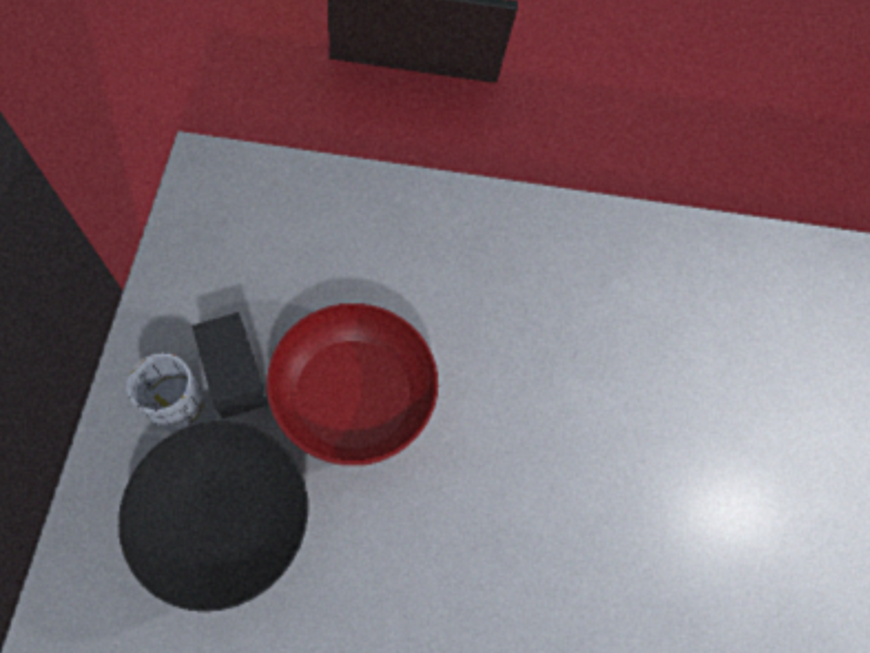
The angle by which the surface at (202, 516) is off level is 0°.
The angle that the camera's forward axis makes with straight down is 26°.
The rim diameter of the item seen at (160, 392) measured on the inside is 0.053 metres.
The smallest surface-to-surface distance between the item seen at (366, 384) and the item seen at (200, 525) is 0.009 metres.
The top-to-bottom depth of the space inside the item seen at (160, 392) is 0.057 metres.
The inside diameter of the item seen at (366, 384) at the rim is 0.161 metres.
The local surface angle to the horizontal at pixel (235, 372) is 0°.
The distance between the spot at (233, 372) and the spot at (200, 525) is 0.149 metres.
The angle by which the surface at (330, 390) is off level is 0°.
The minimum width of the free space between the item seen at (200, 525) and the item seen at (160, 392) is 0.016 metres.
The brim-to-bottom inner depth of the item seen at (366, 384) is 0.040 metres.
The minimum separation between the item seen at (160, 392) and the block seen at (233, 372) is 0.011 metres.
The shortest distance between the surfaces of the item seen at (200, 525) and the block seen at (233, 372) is 0.016 metres.
